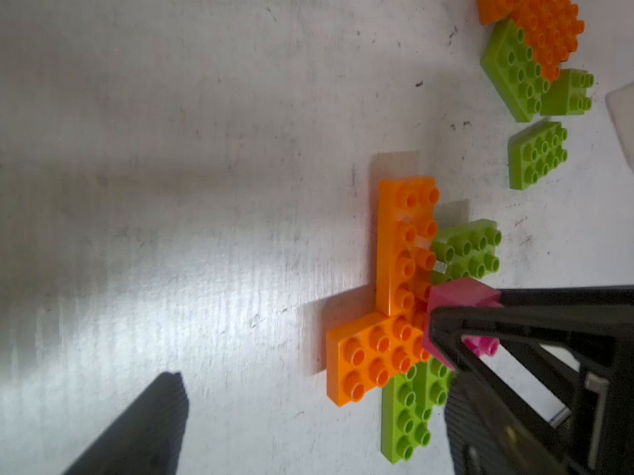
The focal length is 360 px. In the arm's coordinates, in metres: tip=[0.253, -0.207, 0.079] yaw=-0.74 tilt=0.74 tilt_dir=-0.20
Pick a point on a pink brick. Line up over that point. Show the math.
Pink brick: at (463, 297)
Where the gripper would land: (218, 305)
Error right in the picture ≈ 0.104 m
Error up in the picture ≈ -0.010 m (measured parallel to the ground, though from here the point appears above the landing spot)
Picture right, in the arm's axes = (cos(yaw), sin(yaw)) = (cos(-0.74), sin(-0.74)) = (0.738, -0.674)
Picture up, in the arm's axes = (-sin(yaw), cos(yaw)) = (0.674, 0.738)
Move = error right * picture right + error up * picture up = 0.104 * (0.738, -0.674) + (-0.010) * (0.674, 0.738) = (0.070, -0.077) m
Goal = tip + move = (0.253, -0.207) + (0.070, -0.077) = (0.323, -0.284) m
Length of the move = sqrt(0.070^2 + (-0.077)^2) = 0.104 m
Lined up before the move (within 0.02 m)? 0.104 >= 0.02, so no
